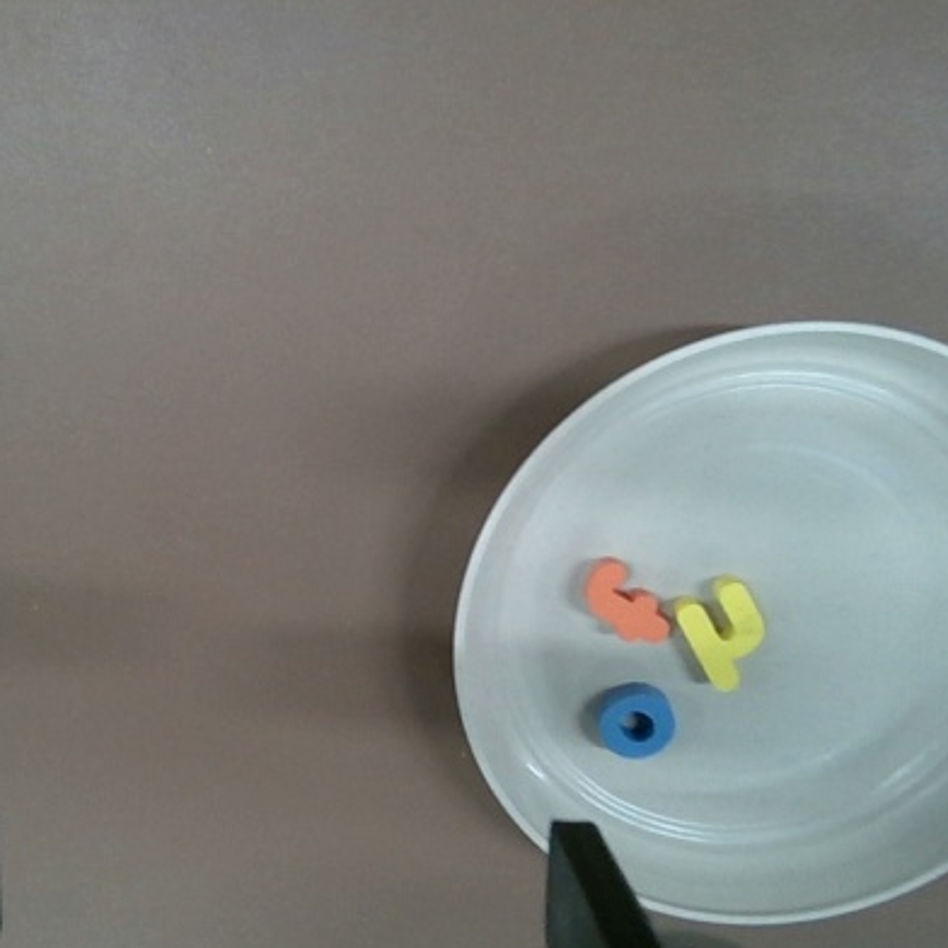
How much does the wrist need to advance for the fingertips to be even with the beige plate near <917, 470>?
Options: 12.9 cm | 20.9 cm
12.9 cm
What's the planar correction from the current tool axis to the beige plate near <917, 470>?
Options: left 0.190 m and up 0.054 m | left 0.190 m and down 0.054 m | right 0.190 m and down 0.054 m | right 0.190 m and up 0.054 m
right 0.190 m and up 0.054 m
